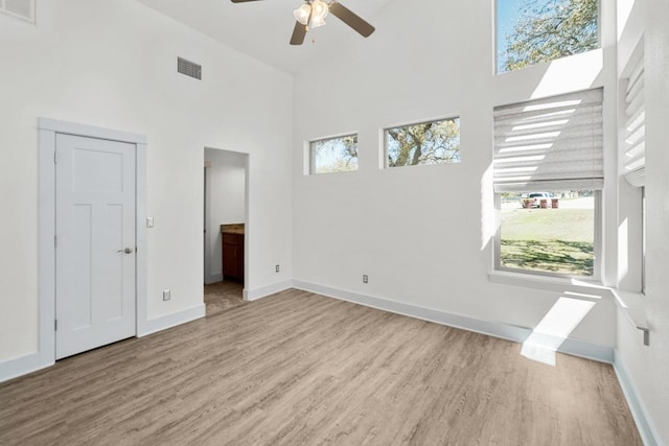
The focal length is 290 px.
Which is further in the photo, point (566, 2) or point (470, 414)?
point (566, 2)

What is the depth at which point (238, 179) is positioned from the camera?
6.18 m

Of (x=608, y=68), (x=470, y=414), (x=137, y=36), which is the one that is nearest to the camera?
(x=470, y=414)

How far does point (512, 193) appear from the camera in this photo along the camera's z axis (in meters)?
3.36

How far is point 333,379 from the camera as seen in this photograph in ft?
8.26

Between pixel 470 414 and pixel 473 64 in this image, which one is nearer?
pixel 470 414

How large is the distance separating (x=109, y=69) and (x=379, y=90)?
327 cm

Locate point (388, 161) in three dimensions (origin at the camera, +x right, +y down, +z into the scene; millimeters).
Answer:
(796, -911, 4297)

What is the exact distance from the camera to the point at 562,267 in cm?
311

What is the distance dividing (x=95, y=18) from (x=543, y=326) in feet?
18.5

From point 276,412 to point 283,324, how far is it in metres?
1.61

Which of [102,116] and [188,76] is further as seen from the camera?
[188,76]

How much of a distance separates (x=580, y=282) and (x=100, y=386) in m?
4.52

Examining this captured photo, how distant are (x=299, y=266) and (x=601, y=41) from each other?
15.7 ft

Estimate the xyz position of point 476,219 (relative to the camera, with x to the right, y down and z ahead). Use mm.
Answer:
(1687, -37, 3463)

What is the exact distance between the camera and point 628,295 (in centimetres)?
253

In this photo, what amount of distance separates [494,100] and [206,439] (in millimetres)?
4079

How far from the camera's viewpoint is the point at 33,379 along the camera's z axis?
2.50 meters

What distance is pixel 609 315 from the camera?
2.75m

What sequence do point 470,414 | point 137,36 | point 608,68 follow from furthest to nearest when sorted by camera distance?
point 137,36, point 608,68, point 470,414

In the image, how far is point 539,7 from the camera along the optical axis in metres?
3.25

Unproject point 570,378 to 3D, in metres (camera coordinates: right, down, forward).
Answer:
(2.04, 1.35, 2.52)

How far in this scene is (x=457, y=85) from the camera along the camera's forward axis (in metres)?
3.54
